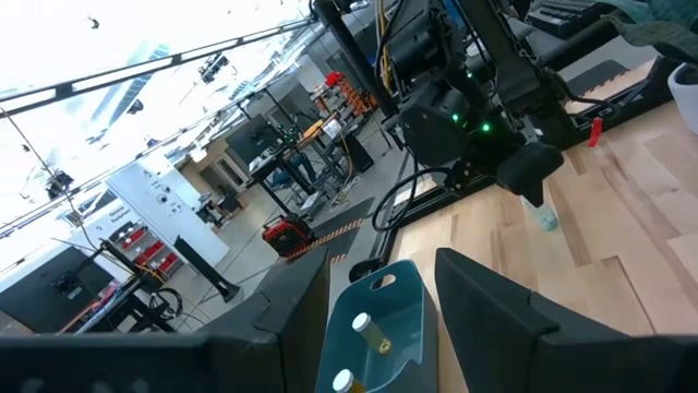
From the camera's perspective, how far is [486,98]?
0.405 meters

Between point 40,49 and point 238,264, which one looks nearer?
point 40,49

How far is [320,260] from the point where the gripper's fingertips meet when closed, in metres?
0.024

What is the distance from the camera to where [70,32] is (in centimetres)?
335.0

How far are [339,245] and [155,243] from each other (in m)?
2.529

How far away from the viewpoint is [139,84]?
4.612 m

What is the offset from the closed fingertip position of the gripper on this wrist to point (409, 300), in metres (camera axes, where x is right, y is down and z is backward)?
(0.075, 0.131, -0.416)

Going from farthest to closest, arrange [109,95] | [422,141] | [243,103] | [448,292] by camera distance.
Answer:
[243,103]
[109,95]
[422,141]
[448,292]

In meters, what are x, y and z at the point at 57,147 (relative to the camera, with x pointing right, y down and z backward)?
(-3.482, -0.612, -4.125)

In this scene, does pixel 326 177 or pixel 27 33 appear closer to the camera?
pixel 27 33

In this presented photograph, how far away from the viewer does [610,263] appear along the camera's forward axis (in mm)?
376

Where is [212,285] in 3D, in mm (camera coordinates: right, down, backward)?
(-1723, 1054, -4333)

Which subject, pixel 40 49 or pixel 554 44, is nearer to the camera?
pixel 554 44

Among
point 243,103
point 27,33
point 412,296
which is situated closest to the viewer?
point 412,296

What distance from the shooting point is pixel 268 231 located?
3.887 metres

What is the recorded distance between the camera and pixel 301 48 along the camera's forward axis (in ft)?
17.541

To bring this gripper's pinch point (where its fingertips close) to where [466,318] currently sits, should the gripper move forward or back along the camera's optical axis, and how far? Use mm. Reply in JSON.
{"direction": "back", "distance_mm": 26}

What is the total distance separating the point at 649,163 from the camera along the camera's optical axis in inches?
17.71

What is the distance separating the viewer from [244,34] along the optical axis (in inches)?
188.57

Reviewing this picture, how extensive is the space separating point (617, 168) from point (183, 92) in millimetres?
5486

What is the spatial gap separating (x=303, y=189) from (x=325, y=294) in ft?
14.945

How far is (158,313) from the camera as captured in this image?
310.7 centimetres

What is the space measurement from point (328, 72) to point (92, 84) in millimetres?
2943

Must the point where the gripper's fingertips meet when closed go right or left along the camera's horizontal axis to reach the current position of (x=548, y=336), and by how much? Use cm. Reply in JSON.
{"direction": "right", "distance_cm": 2.2}

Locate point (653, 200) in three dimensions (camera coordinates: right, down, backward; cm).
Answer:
(34.7, 0.1, -40.1)

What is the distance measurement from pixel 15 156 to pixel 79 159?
63.4 cm

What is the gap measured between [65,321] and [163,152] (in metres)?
3.124
